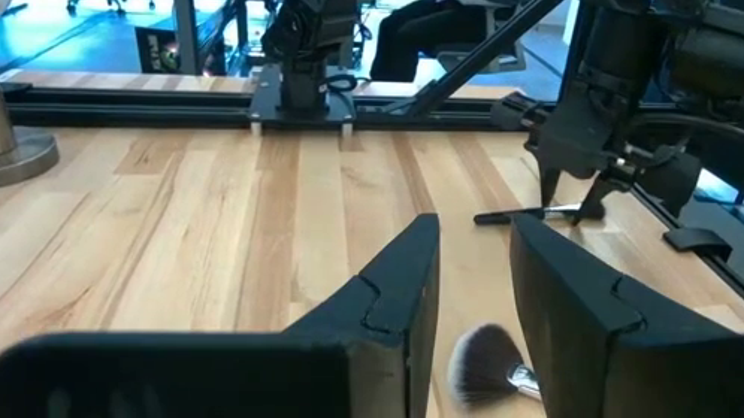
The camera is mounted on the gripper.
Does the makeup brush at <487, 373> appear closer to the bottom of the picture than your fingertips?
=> Yes
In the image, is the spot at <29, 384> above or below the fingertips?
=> Below
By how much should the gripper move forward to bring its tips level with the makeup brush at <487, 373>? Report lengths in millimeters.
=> Roughly 138 mm
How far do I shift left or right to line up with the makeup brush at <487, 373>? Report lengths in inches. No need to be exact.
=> Right: 1 in
